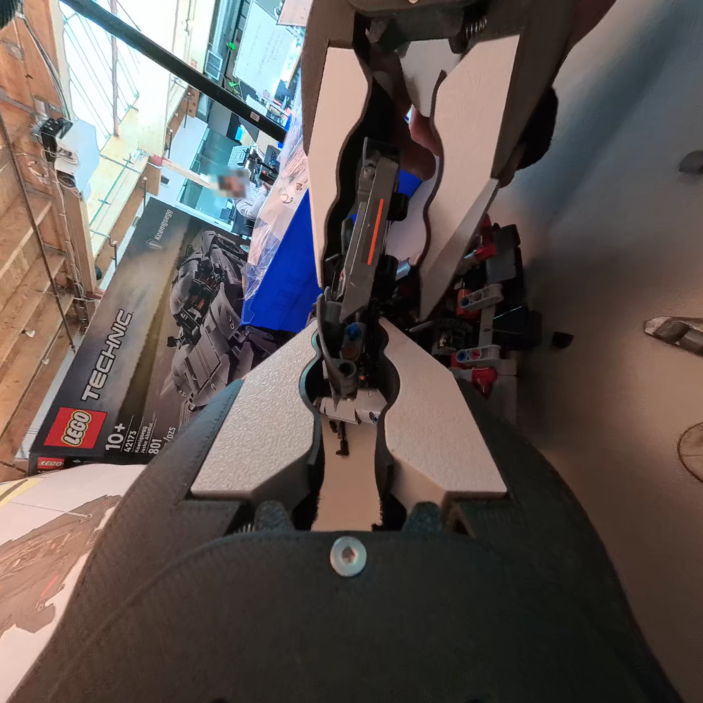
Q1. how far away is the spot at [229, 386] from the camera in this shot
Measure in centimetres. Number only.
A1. 9.1

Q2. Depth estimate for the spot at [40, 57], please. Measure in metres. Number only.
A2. 2.911

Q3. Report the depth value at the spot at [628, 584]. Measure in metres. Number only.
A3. 0.113

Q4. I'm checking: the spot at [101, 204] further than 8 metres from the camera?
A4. no

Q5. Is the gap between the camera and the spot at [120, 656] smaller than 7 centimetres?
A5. yes

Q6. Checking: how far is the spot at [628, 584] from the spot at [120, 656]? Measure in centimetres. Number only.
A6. 16.3

